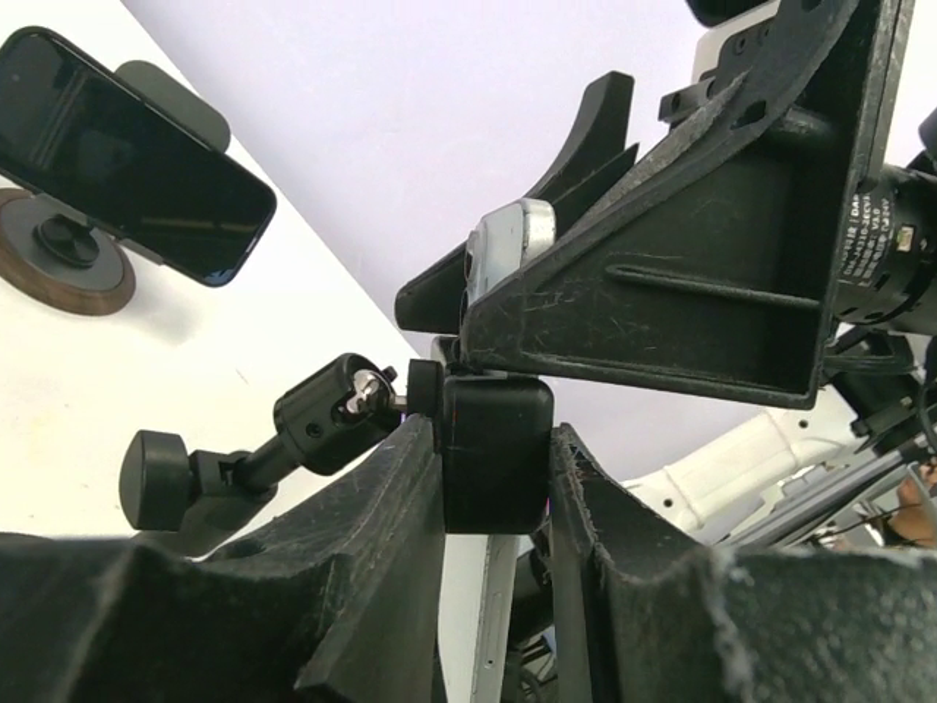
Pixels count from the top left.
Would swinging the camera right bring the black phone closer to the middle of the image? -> no
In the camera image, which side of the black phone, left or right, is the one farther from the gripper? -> left
